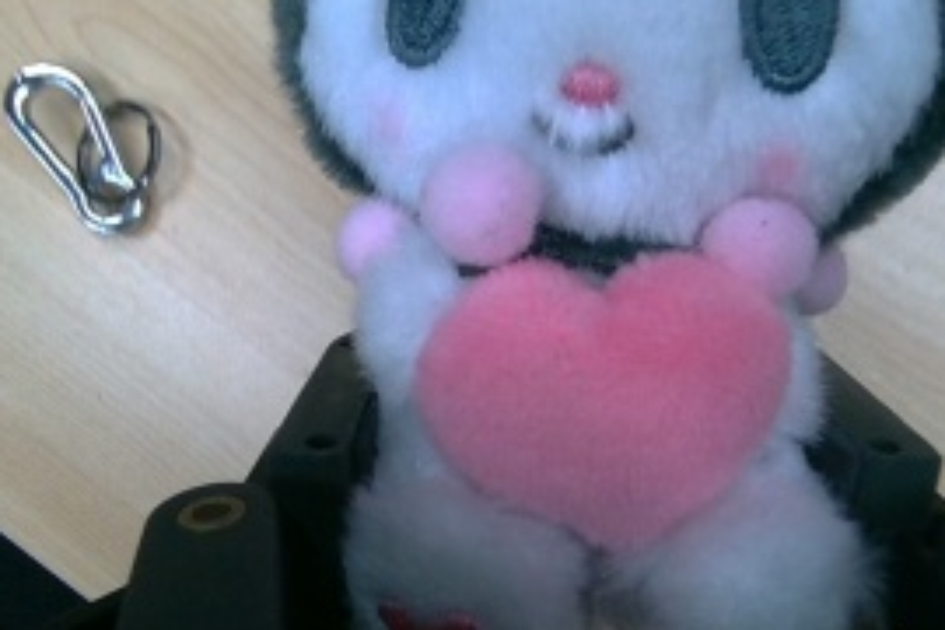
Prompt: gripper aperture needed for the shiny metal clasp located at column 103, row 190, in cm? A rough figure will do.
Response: 3 cm or so.

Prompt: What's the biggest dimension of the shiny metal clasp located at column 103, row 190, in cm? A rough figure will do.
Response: 5 cm end to end.

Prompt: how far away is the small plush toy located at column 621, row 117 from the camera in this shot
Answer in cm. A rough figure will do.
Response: About 7 cm from the camera.

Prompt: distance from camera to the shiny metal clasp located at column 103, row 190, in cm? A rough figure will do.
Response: I'd estimate 21 cm.

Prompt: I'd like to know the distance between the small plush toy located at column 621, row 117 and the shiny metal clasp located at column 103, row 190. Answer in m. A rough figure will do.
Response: ~0.19 m

